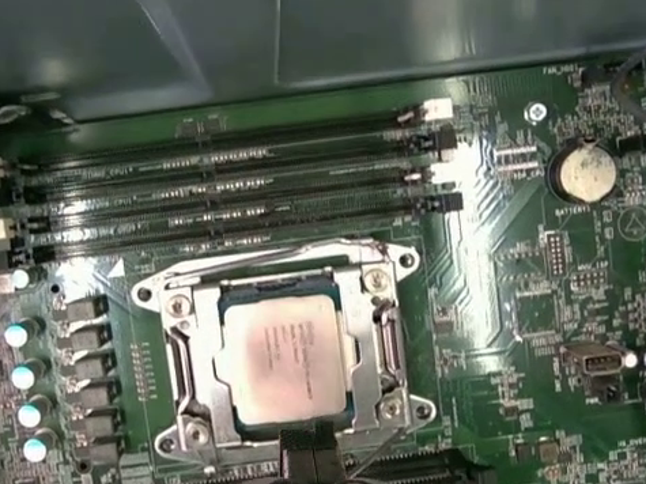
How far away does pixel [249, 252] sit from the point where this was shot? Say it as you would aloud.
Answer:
Seven inches
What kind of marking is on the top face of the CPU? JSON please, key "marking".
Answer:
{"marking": "several lines of small printed text"}
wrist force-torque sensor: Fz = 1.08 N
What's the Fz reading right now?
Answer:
Fz reads 1.08 N.
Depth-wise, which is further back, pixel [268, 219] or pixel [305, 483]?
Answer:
Pixel [268, 219]
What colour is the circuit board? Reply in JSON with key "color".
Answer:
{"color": "green"}
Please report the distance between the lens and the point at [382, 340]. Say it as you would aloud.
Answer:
Eight inches
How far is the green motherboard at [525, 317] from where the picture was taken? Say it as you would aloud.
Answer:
Eight inches
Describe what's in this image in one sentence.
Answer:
A top-down view of a green computer motherboard with a CPU in a metal socket frame, a row of long dark memory slots above it and a coin cell battery to the right.
